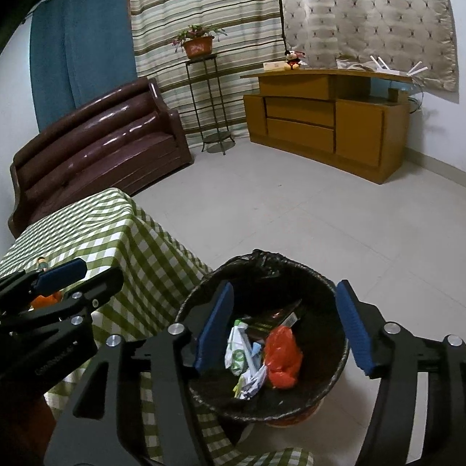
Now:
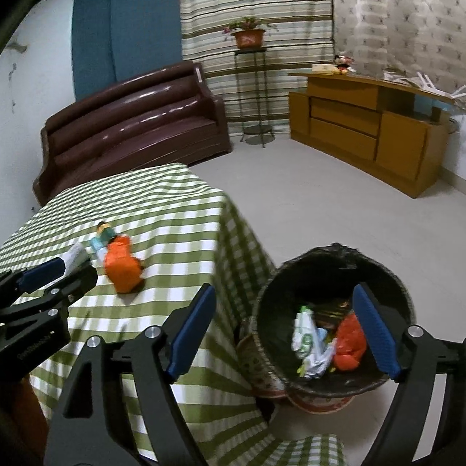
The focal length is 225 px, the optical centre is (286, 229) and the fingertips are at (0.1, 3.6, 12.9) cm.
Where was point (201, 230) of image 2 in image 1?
[101, 257]
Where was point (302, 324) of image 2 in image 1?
[233, 339]
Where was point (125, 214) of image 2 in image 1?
[59, 246]
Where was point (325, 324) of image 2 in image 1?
[255, 339]
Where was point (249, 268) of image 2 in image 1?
[179, 285]
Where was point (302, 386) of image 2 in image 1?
[230, 410]
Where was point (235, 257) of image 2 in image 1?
[159, 277]
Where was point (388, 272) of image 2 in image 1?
[317, 276]
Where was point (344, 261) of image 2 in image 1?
[265, 268]
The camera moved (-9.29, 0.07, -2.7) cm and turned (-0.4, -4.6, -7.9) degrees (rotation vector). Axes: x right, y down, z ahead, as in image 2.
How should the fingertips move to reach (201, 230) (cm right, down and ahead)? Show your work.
In image 1: (101, 257)
Lens distortion: too large to triangulate
Estimated depth ≈ 21.5 cm
Right of the camera ≈ -8.5 cm
Down from the camera ≈ 0.1 cm
Offset = (right, down, depth) - fingertips = (-8.5, 0.1, 21.5) - (0.1, 3.6, 12.9) = (-8.6, -3.5, 8.6) cm
Would closing now pinch that exact spot? no
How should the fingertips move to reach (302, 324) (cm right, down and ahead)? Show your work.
In image 1: (233, 339)
Lens distortion: too large to triangulate
Estimated depth ≈ 30.4 cm
Right of the camera ≈ 2.3 cm
Down from the camera ≈ 13.6 cm
Offset = (right, down, depth) - fingertips = (2.3, 13.6, 30.4) - (0.1, 3.6, 12.9) = (2.2, 10.0, 17.5) cm
Would closing now pinch that exact spot? no
